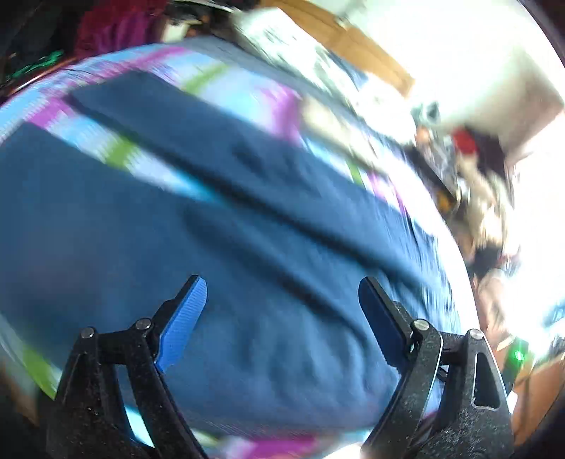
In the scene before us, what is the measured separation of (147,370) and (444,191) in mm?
1828

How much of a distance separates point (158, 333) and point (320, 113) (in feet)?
2.40

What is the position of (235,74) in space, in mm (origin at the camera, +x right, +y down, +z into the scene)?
(-141, -485, 569)

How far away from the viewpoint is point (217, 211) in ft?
0.73

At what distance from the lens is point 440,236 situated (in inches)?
25.19

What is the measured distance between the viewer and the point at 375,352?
0.23 metres

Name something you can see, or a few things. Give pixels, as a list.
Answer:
- striped cloth (226, 91)

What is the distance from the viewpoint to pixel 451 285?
19.49 inches

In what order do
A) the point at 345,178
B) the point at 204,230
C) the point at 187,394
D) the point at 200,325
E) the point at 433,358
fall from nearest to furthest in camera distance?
1. the point at 433,358
2. the point at 187,394
3. the point at 200,325
4. the point at 204,230
5. the point at 345,178

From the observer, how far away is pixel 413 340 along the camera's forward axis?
0.205 feet

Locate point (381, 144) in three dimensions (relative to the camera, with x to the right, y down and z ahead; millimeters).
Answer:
(520, -410, 972)

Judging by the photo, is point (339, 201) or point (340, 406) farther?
point (339, 201)

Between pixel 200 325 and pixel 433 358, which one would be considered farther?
pixel 200 325

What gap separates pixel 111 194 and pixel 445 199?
1.84m

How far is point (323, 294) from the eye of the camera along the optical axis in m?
0.24

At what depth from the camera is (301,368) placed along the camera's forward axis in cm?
17.4

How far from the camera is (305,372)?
6.81 inches

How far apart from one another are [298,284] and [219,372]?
0.12 meters
